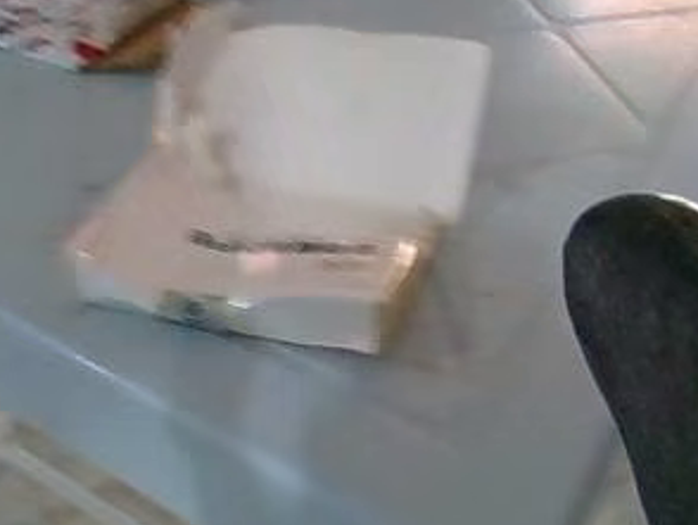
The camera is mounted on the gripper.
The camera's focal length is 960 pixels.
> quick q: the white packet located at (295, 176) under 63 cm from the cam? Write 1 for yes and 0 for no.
1
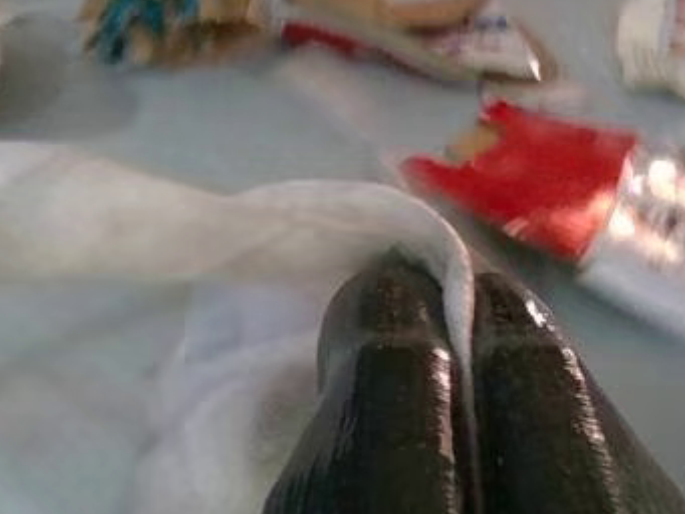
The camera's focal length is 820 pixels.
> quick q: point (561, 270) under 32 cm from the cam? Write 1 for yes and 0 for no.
1
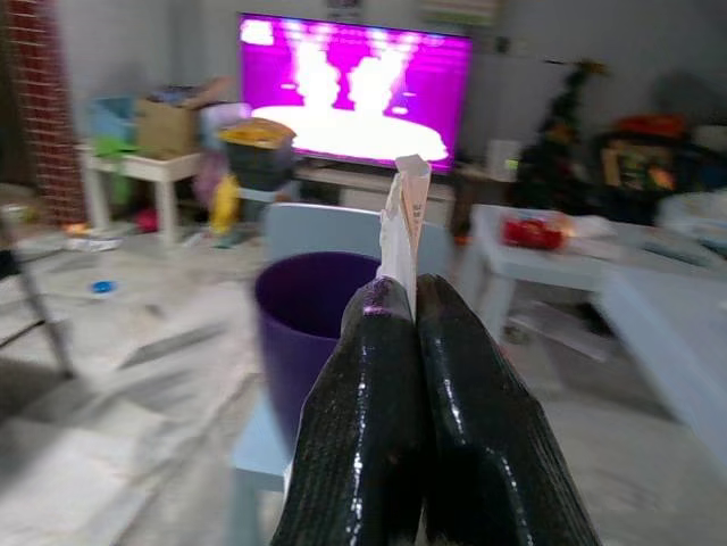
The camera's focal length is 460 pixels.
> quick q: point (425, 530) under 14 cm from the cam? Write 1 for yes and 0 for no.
1
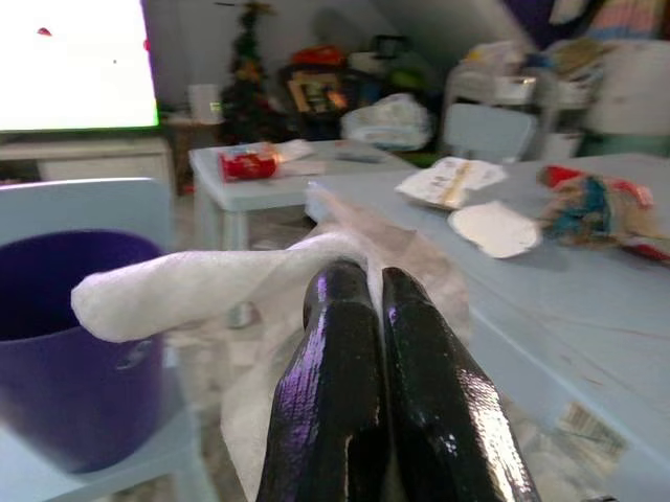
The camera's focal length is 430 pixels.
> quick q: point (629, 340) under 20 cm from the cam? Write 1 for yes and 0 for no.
0
